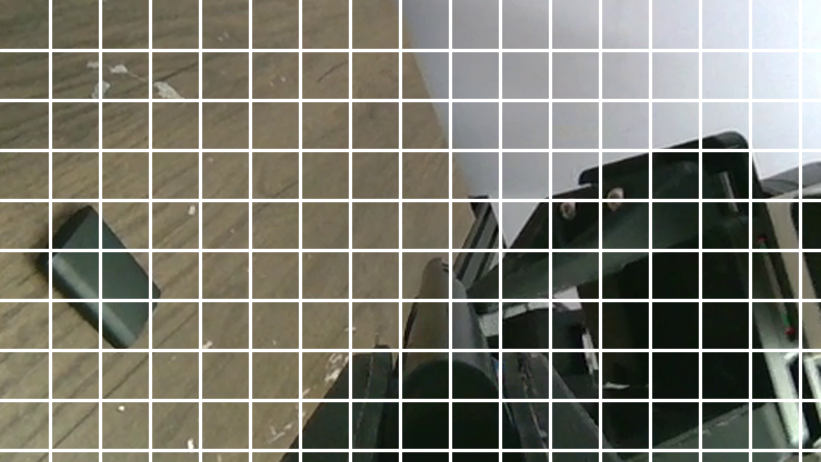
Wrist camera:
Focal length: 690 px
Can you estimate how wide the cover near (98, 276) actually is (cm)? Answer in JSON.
{"estimate_cm": 3.7}
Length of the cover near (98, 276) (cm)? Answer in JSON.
{"estimate_cm": 6.4}
